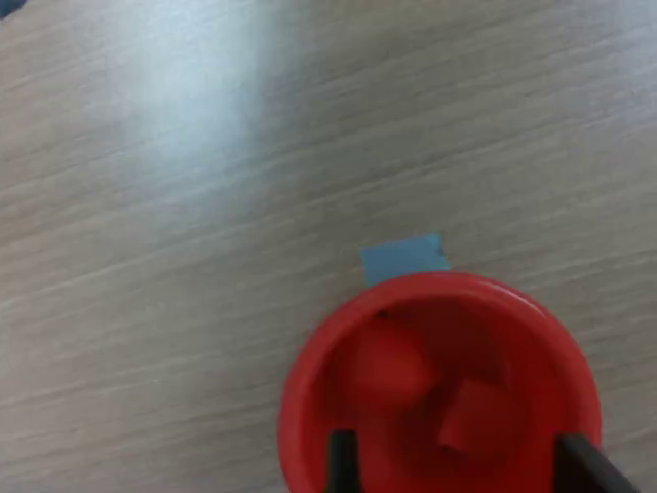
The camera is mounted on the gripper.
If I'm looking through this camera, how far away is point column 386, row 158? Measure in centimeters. Roughly 25.9cm.
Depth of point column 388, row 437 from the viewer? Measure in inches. Roughly 10.1in.
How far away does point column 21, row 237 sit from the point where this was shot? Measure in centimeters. Roughly 26.4cm.
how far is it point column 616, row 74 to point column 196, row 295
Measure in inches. Roughly 7.6in.
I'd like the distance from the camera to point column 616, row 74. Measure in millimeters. Roughly 255mm.
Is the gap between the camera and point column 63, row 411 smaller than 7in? Nope.
